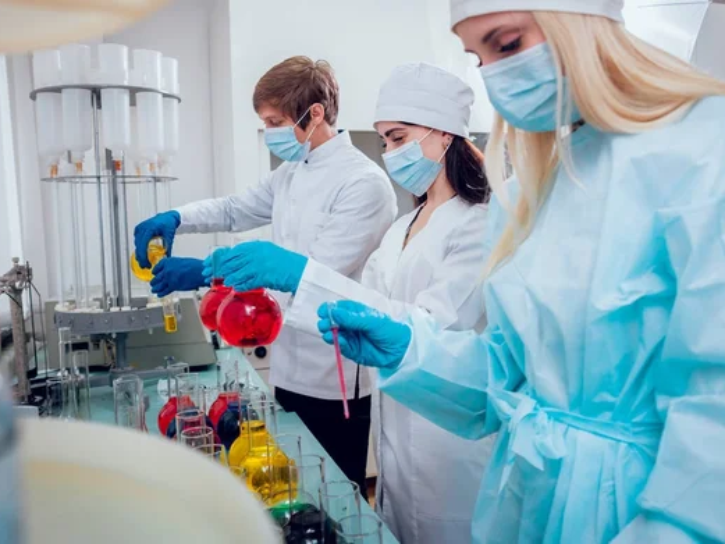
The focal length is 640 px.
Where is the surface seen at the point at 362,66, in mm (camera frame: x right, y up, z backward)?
(1, 974, -3010)

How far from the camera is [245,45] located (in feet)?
9.38

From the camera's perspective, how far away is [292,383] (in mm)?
2020

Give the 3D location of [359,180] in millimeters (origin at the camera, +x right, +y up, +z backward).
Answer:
(-8, 278, -1929)

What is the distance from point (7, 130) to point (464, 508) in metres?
1.91

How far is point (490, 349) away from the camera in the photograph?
43.1 inches

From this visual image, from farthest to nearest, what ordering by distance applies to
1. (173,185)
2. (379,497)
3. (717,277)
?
1. (173,185)
2. (379,497)
3. (717,277)

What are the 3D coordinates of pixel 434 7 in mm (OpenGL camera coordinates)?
(354, 1291, -3101)

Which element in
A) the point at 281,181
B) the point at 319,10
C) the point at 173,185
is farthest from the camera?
the point at 173,185

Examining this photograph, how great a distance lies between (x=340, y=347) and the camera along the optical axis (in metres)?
1.25

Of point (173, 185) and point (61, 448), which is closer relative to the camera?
point (61, 448)

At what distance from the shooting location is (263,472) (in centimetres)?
102

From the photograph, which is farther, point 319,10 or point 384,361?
point 319,10

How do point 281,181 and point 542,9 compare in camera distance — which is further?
point 281,181

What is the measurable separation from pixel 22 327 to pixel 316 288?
2.62 ft

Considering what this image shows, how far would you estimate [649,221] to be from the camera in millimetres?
798

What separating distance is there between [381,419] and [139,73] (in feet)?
3.79

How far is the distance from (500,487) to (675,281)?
0.44 metres

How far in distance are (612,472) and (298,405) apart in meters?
1.33

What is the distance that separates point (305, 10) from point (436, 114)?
5.26ft

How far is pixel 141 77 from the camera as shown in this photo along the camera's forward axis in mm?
1782

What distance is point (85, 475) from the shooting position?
0.26m

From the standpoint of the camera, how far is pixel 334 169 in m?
2.06
